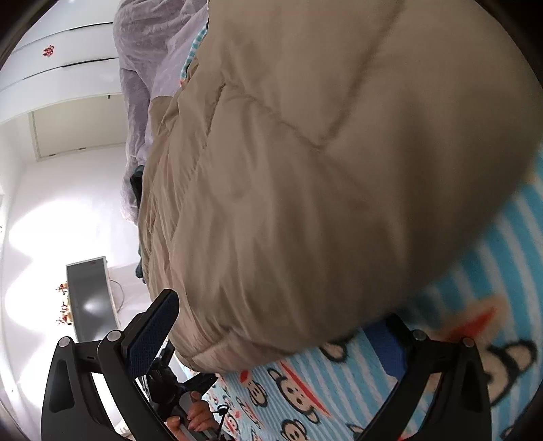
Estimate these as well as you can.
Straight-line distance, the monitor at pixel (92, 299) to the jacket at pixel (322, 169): 76 inches.
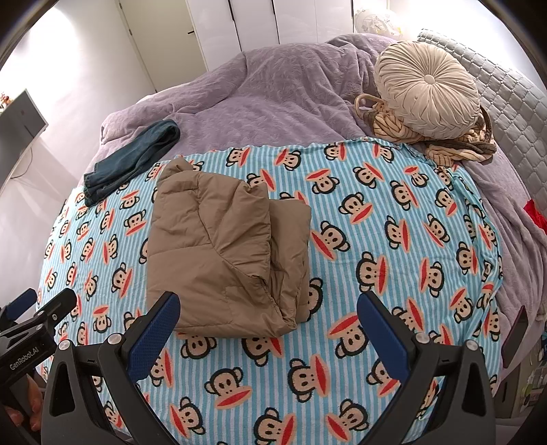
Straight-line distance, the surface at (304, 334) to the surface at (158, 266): 11 inches.
